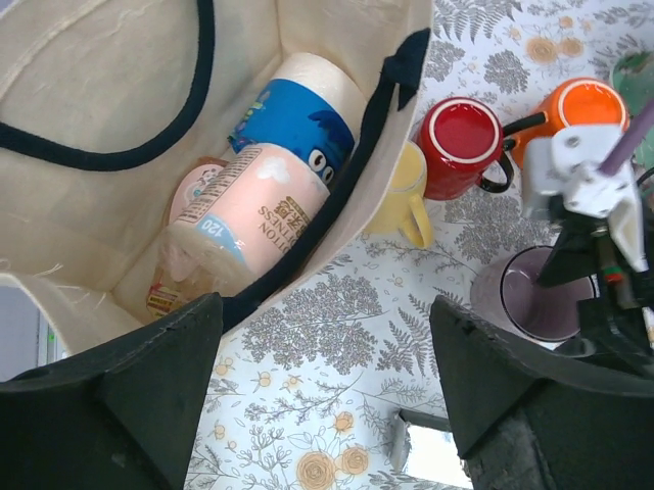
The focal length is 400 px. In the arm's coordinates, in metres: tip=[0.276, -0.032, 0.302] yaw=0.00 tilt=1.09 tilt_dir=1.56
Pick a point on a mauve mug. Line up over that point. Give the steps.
Mauve mug: pixel (507, 281)
Going straight down, the gripper lands at: (319, 327)
Gap right in the picture ≈ 0.183 m
Gap up in the picture ≈ 0.044 m
Picture right, in the arm's axes = (cos(yaw), sin(yaw)) = (cos(0.00), sin(0.00)) = (1.000, 0.000)
Picture up, in the arm's axes = (-sin(yaw), cos(yaw)) = (0.000, 1.000)
Move = gap right × picture right + gap up × picture up = 0.183 × (1.000, 0.000) + 0.044 × (0.000, 1.000) = (0.183, 0.044) m
Goal = tip + move = (0.276, -0.032) + (0.183, 0.044) = (0.459, 0.012) m
Length of the move = √(0.183² + 0.044²) = 0.188 m
Already lined up (within 0.02 m)? 0.188 ≥ 0.02, so no
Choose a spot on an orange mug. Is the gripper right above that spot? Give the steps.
Orange mug: pixel (585, 101)
Going straight down, the gripper lands at: (319, 327)
Gap right in the picture ≈ 0.267 m
Gap up in the picture ≈ 0.227 m
Picture right, in the arm's axes = (cos(yaw), sin(yaw)) = (cos(0.00), sin(0.00)) = (1.000, 0.000)
Picture up, in the arm's axes = (-sin(yaw), cos(yaw)) = (0.000, 1.000)
Move = gap right × picture right + gap up × picture up = 0.267 × (1.000, 0.000) + 0.227 × (0.000, 1.000) = (0.267, 0.227) m
Goal = tip + move = (0.276, -0.032) + (0.267, 0.227) = (0.543, 0.195) m
Length of the move = √(0.267² + 0.227²) = 0.350 m
Lined up (within 0.02 m)? 0.350 ≥ 0.02, so no
